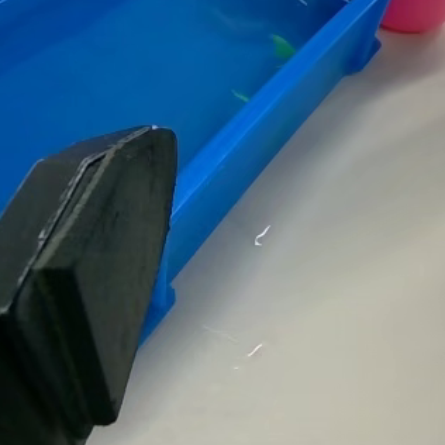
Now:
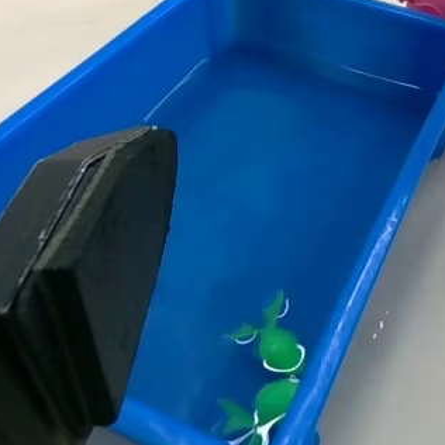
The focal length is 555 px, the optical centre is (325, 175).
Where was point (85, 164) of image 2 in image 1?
on the gripper
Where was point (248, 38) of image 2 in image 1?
out of view
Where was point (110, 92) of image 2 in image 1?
out of view
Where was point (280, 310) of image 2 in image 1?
hidden
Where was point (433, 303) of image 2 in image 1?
[316, 201]
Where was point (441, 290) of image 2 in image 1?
[327, 191]
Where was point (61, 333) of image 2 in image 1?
on the gripper
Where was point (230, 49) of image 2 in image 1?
out of view
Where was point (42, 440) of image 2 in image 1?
on the gripper
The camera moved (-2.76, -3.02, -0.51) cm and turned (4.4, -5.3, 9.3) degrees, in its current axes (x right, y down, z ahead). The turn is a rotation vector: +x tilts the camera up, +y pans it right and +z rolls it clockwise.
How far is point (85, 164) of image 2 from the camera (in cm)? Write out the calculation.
In image 1: it moves with the camera, so can't triangulate
Depth by eye ≈ 6.9 cm
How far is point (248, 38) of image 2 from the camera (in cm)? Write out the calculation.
In image 1: out of view, so can't triangulate
Depth by eye ≈ 38.7 cm
